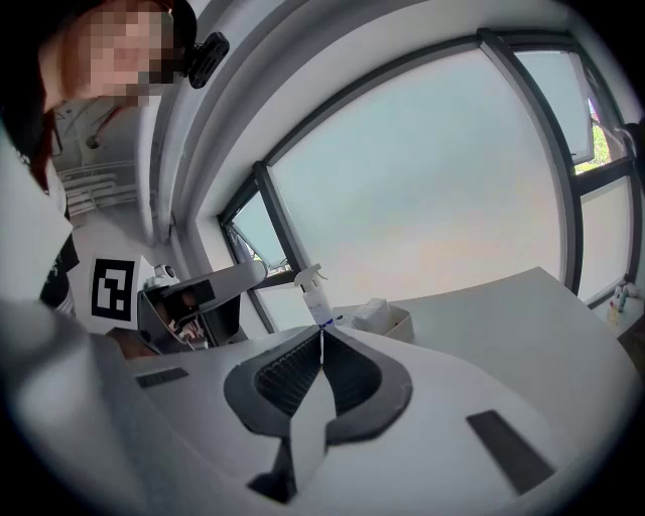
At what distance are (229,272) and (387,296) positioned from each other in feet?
2.992

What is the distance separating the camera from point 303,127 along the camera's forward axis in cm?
74.7

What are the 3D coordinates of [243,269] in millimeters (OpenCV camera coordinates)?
(-84, 15, 149)

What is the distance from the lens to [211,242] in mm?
1384

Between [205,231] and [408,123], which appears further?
[205,231]

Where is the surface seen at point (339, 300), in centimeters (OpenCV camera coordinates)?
(11.2, 33.5, 108.5)

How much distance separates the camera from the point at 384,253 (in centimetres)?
81.3

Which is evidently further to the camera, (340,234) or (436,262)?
(340,234)

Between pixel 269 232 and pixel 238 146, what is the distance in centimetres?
76.4

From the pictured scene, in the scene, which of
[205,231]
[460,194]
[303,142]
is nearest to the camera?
[460,194]

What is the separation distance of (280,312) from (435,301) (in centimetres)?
142.9

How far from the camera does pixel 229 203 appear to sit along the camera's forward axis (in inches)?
52.49

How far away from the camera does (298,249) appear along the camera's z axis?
1064mm

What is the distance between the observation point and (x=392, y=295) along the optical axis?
85.6 centimetres

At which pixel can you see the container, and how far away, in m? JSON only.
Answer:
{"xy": [390, 323], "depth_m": 0.383}

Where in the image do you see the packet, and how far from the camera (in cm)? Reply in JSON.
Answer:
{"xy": [371, 309], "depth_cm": 36.0}

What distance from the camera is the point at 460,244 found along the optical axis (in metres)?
0.587

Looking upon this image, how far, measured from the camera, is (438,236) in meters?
0.636

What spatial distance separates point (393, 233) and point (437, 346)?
1.964 feet
